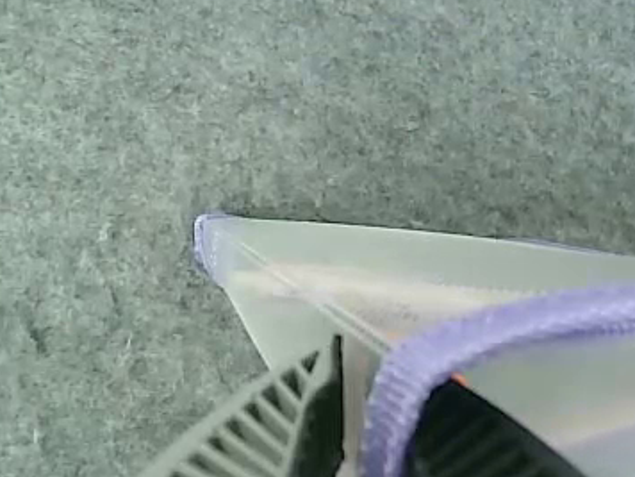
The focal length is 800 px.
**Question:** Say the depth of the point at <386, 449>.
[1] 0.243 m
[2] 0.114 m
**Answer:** [2] 0.114 m

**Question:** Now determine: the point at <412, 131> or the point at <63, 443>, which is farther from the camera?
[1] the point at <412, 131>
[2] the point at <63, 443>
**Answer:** [1] the point at <412, 131>

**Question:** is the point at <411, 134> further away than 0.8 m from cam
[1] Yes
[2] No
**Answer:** [2] No

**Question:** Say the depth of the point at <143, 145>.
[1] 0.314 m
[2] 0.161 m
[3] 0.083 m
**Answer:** [1] 0.314 m

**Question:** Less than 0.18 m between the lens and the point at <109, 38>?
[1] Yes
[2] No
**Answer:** [2] No

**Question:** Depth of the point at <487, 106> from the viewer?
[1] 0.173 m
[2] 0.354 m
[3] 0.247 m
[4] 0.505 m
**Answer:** [2] 0.354 m

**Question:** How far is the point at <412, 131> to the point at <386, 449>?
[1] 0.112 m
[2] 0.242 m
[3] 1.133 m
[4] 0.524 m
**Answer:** [2] 0.242 m

